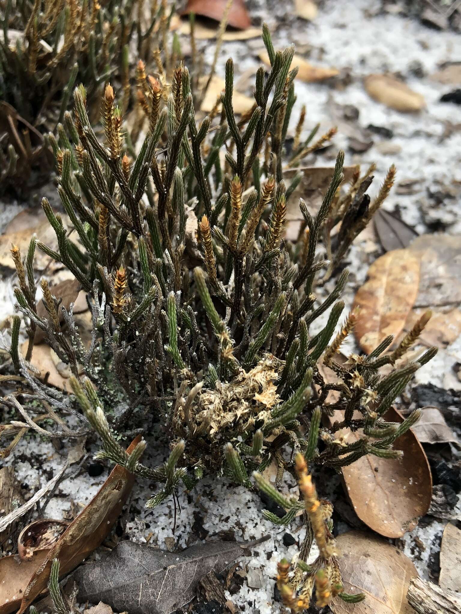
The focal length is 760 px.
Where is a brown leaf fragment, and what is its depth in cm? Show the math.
Pixel: (390, 485)
Edges: (381, 534), (401, 416)
Size in pixels = √((401 − 381)² + (534 − 416)²) = 120 px
Physical size ≈ 3.0 cm
Depth = focal length × physical size / size in pixels = 760 × 3.0 / 120 = 19.0 cm
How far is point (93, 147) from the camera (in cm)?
16.7
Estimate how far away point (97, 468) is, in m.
0.194
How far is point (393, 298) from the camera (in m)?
0.230
